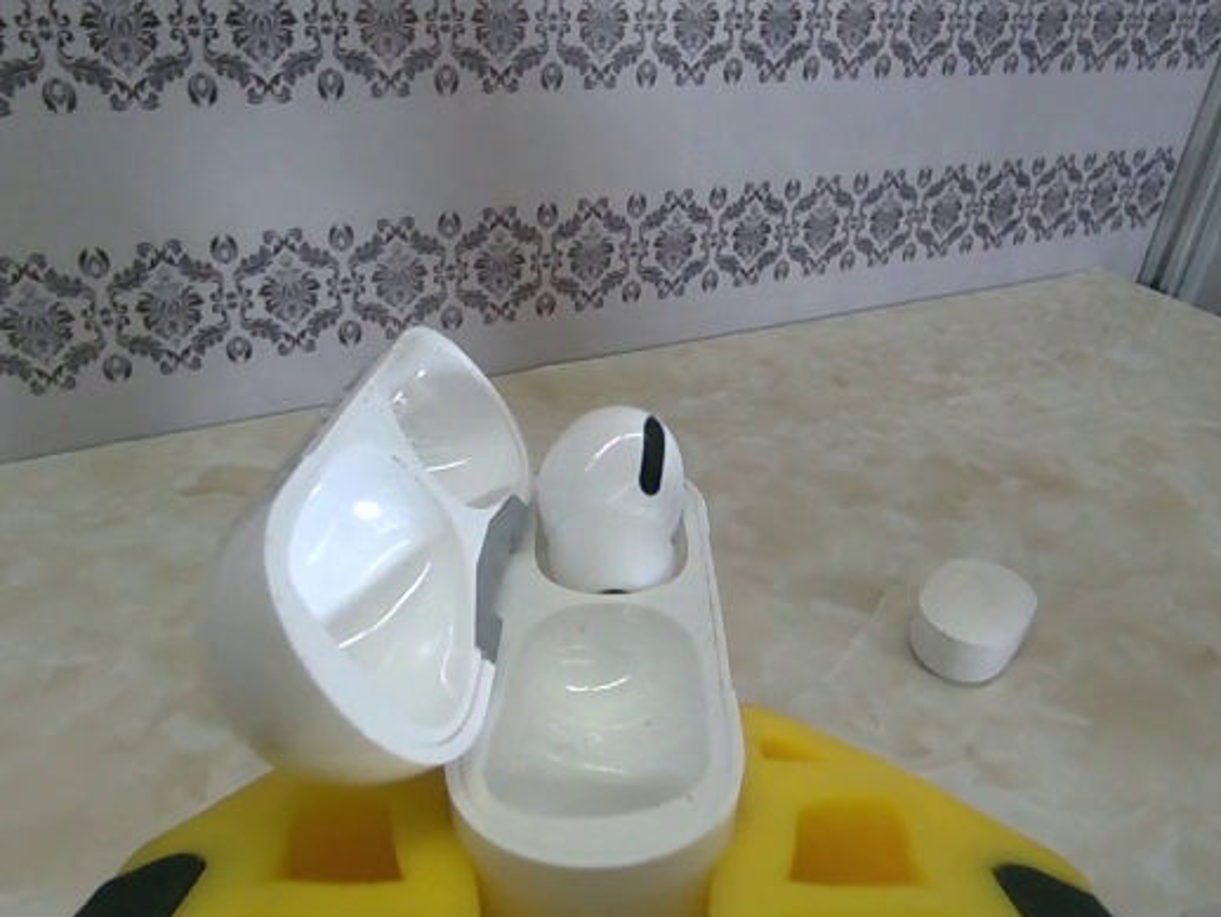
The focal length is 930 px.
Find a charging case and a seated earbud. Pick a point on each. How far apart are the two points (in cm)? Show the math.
Charging case: pixel (599, 755), depth ≈ 6.6 cm
Seated earbud: pixel (609, 498), depth ≈ 8.9 cm
Gap in the image plane ≈ 1.6 cm
Depth gap = 8.9 − 6.6 = 2.3 cm
Total distance = √(gap in the image plane² + depth gap²) = √(1.6² + 2.3²) = 2.8 cm
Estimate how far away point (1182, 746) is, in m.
0.346
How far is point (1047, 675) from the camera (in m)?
0.375
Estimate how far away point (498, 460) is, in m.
0.099
